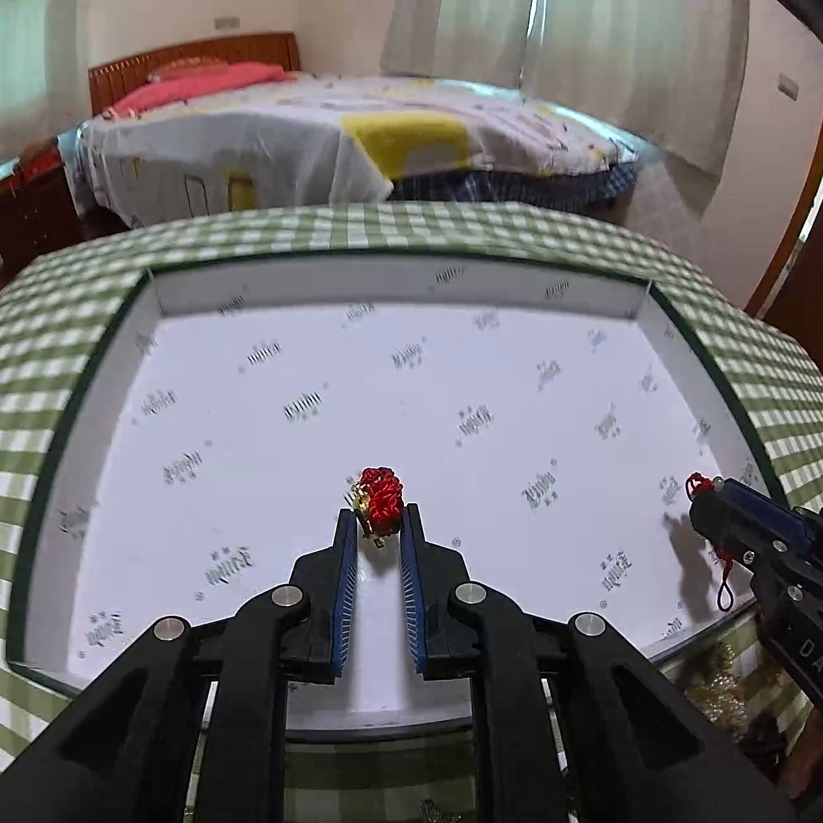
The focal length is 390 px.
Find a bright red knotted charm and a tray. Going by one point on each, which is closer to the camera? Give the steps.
Bright red knotted charm: pixel (382, 501), depth ≈ 10.9 cm
Tray: pixel (248, 298), depth ≈ 20.4 cm
Depths: 10.9 < 20.4
Answer: bright red knotted charm
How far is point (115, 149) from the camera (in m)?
0.783
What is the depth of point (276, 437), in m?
0.158
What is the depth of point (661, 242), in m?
1.168
